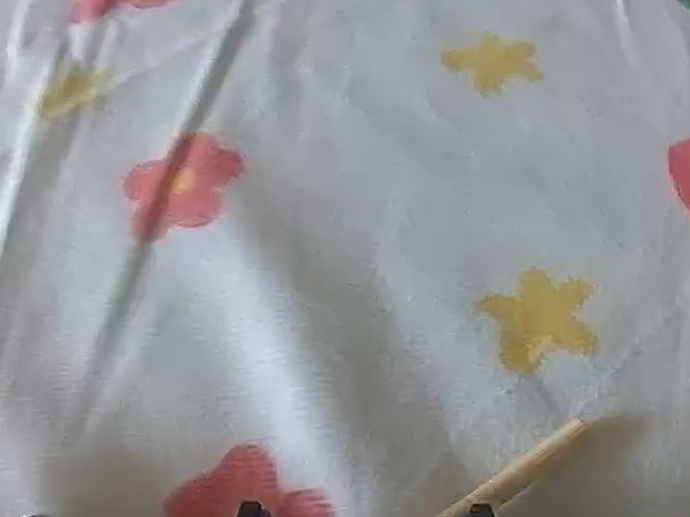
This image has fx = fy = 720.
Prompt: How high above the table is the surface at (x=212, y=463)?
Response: 0.0 centimeters

